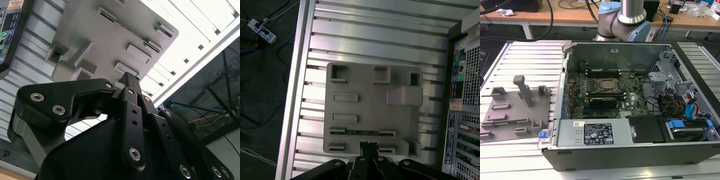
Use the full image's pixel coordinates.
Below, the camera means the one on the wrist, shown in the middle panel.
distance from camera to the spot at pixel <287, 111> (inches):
13.4
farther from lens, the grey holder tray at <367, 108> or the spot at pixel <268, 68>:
spot at pixel <268, 68>
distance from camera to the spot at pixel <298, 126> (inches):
13.6
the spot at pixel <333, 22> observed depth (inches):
13.9
